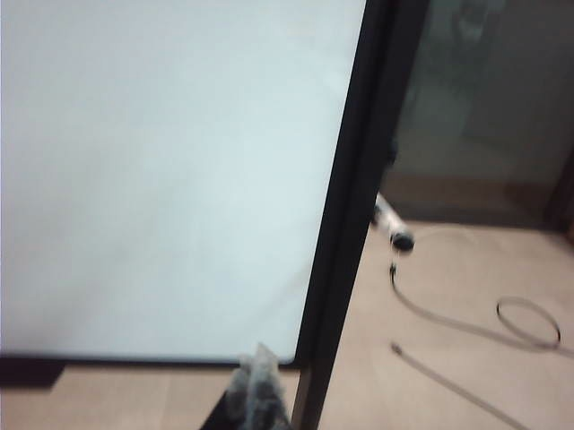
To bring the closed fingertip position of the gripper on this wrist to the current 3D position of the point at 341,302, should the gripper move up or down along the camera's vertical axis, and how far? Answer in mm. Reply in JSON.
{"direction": "down", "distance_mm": 41}

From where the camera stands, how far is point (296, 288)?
36.3 cm

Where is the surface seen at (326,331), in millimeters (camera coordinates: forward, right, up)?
(374, 31, -108)

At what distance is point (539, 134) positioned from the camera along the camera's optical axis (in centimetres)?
213.1

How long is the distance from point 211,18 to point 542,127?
7.576 ft

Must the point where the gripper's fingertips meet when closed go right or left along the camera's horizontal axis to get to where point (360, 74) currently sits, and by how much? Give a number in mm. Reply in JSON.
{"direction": "right", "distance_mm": 55}

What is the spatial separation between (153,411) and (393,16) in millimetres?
1081

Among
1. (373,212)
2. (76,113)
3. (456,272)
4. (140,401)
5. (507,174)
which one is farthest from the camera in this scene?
(507,174)

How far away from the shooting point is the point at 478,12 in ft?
5.861

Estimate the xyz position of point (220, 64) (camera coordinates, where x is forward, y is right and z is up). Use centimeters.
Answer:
(27.1, -4.8, 9.9)

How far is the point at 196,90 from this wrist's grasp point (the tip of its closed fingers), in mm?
225

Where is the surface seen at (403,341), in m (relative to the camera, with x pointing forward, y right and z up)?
(1.407, 0.382, -0.441)

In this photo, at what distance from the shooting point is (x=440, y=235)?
2.199 meters

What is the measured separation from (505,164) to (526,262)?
0.525m

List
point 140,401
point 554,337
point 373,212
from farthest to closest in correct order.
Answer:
point 554,337 > point 140,401 > point 373,212

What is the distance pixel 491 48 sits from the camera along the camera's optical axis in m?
1.871

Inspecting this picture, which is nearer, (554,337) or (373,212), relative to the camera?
(373,212)

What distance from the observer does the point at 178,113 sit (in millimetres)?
284

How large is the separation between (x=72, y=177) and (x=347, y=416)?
1.038 metres

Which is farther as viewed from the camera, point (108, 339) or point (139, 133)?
point (108, 339)

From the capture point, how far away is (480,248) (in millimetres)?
2134

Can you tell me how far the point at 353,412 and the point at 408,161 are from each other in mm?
1351

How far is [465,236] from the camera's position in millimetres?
2227

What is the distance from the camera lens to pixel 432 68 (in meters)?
1.886

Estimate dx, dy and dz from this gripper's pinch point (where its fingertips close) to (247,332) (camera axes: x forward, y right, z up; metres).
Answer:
(0.284, -0.032, -0.074)

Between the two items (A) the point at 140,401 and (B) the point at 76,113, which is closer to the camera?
(B) the point at 76,113

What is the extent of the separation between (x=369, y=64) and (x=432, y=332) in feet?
4.539
